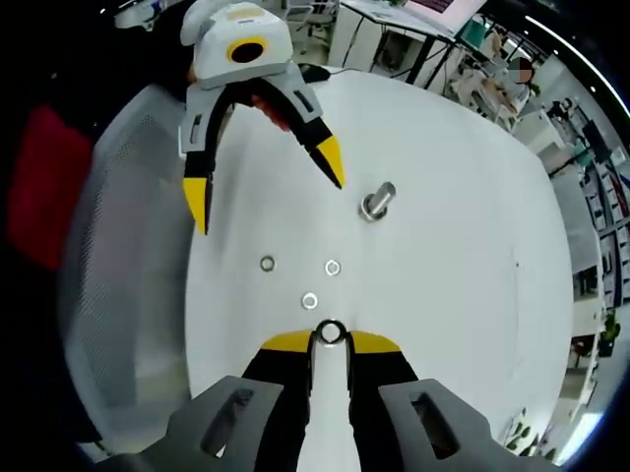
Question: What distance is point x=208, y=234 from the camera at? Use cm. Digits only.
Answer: 24.7

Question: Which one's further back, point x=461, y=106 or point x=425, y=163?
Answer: point x=461, y=106

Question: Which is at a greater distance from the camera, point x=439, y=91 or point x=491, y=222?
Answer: point x=439, y=91

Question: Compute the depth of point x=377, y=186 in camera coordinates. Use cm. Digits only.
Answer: 29.6

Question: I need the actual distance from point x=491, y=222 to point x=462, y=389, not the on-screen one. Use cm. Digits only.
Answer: 31.8

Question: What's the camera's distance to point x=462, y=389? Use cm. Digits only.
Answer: 22.0

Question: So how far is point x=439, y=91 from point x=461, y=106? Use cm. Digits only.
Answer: 156.7

